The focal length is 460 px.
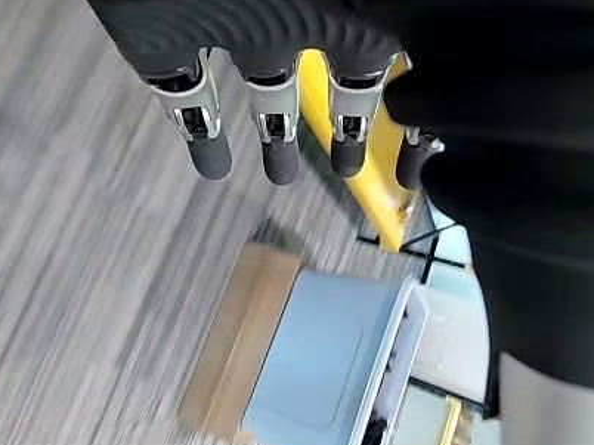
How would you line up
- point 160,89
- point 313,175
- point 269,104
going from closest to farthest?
1. point 160,89
2. point 269,104
3. point 313,175

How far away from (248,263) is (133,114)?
0.334 m

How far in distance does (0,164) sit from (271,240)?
0.517 m

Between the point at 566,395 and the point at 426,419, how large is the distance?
191.2 cm

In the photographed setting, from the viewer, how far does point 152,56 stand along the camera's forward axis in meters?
0.105

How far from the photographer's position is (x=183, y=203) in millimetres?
719

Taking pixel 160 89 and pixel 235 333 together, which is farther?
pixel 235 333

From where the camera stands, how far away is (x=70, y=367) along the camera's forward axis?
60.0cm

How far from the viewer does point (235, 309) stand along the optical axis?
82.3 centimetres

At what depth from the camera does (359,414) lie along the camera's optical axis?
66.7 cm

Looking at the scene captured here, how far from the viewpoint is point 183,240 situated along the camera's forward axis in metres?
0.734

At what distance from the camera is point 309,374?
736mm

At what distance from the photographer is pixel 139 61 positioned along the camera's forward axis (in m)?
0.108

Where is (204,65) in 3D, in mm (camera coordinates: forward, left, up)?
(121, 23, 39)

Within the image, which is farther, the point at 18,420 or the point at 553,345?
the point at 18,420

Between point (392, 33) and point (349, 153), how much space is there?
0.115 metres

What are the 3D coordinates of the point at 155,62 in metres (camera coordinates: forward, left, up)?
(0.108, 0.031, 0.035)

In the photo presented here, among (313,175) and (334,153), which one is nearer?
(334,153)

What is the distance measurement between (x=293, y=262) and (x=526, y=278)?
0.759m

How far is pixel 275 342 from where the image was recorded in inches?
31.02

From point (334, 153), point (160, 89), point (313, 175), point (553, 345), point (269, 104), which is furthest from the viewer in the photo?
point (313, 175)

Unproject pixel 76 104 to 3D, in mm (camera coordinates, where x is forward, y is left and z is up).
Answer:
(541, 248, 131)

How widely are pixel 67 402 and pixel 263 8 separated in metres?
0.661
